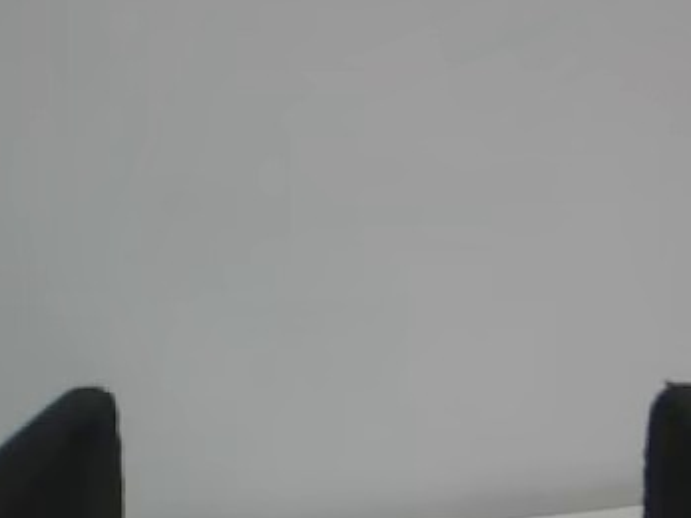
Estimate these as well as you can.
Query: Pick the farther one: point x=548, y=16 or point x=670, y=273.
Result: Point x=670, y=273
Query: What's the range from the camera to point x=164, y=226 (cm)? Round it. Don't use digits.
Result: Forty-six centimetres
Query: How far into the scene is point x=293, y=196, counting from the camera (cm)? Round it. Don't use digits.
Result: Forty-five centimetres
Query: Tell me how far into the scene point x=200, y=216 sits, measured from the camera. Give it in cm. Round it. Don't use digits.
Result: Forty-six centimetres
